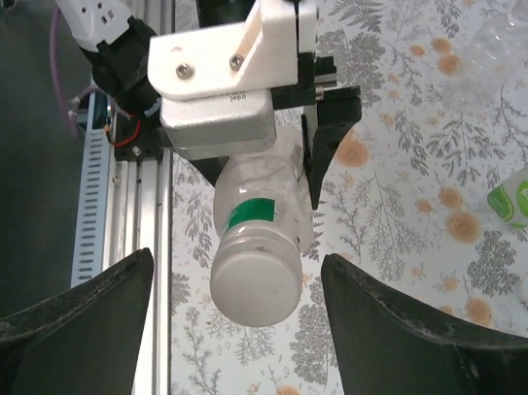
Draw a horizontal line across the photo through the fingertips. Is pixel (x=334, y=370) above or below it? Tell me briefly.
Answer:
In the photo, pixel (x=334, y=370) is below the fingertips.
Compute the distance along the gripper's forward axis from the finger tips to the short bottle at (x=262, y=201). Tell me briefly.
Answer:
About 52 mm, forward only.
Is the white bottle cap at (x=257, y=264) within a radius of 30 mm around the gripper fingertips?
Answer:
Yes
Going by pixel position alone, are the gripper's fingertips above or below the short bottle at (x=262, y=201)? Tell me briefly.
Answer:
In the image, the gripper's fingertips are below the short bottle at (x=262, y=201).
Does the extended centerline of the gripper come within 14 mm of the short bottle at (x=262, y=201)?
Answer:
No
